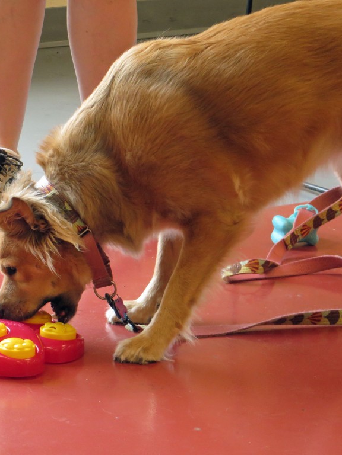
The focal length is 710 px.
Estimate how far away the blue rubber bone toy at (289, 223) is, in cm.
302.1
